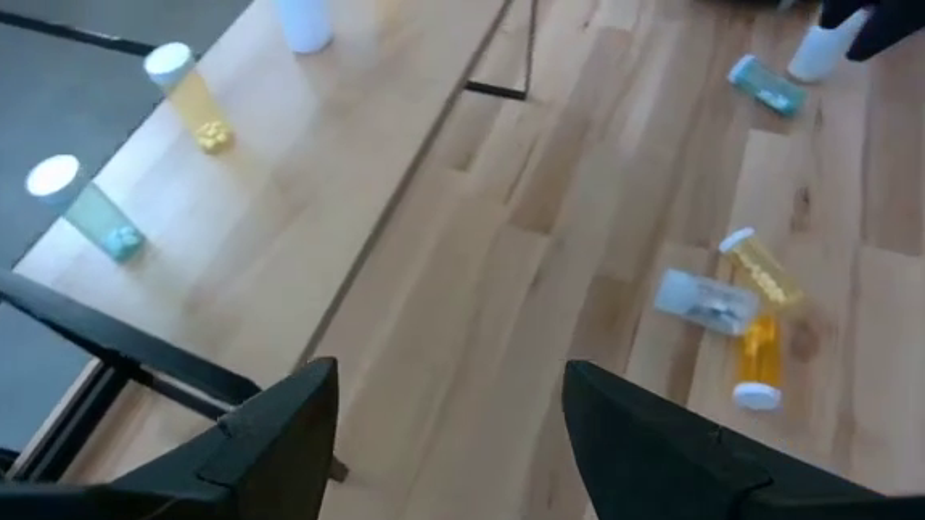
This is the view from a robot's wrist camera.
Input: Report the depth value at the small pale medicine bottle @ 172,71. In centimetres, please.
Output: I'd say 28.3 cm.
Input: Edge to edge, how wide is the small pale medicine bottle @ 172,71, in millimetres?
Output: Close to 22 mm.
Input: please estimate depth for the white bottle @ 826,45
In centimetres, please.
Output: The depth is 45.9 cm.
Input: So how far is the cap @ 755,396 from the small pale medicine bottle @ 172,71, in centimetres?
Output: Roughly 40.9 cm in a straight line.
